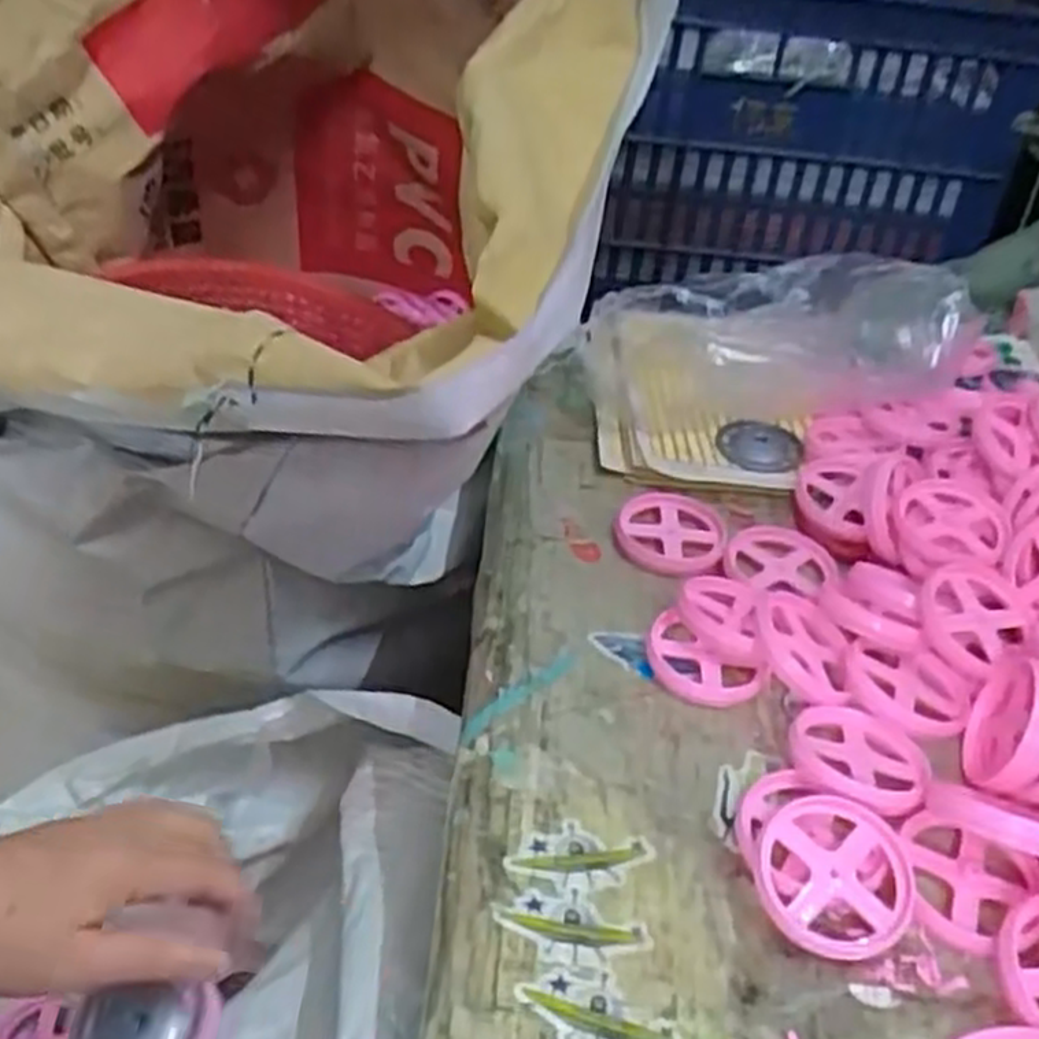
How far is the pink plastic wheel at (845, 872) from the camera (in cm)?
41.2
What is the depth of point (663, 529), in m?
0.597
